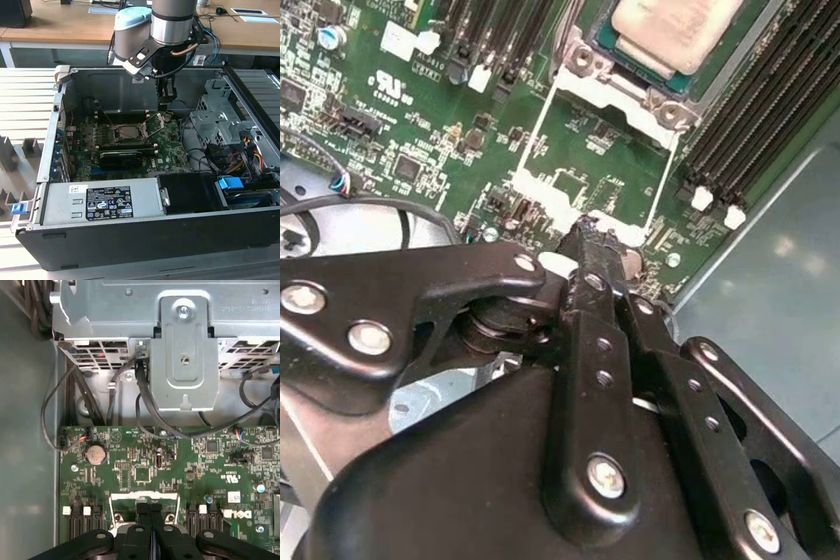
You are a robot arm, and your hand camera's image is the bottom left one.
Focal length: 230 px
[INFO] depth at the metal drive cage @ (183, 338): 169 mm
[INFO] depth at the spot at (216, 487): 244 mm
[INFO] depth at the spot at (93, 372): 266 mm
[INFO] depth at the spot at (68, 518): 236 mm
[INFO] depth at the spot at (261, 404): 230 mm
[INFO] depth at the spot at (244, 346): 189 mm
